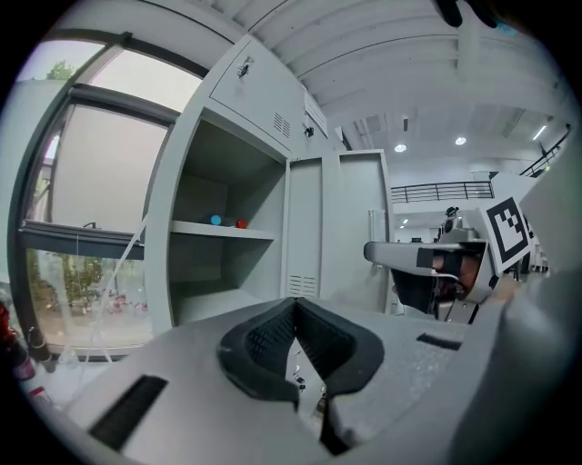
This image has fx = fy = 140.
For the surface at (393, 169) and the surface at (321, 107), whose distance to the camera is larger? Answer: surface at (393, 169)
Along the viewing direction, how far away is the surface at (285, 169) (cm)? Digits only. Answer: 38.8
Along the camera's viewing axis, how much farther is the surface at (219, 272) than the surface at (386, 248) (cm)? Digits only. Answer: 46.2
